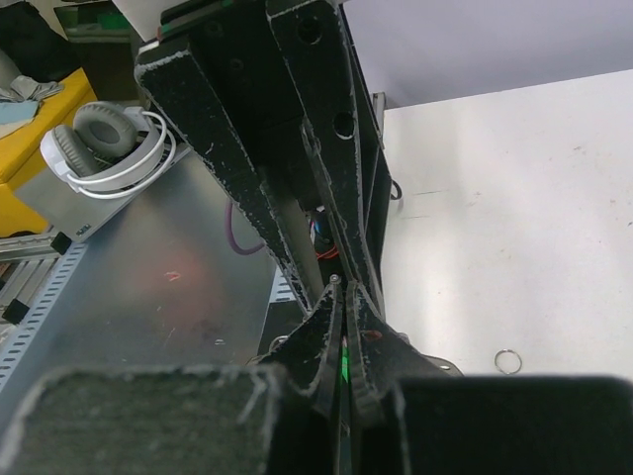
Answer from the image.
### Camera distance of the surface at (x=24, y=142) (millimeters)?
About 2127 millimeters.

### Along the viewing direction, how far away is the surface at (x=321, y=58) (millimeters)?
About 138 millimeters.

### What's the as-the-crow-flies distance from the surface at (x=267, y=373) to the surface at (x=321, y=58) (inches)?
About 4.9 inches.

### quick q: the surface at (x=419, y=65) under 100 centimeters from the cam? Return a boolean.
True

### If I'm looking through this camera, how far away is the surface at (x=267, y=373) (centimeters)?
About 3.5 centimeters.

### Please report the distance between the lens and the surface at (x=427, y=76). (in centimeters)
About 70.9 centimeters.

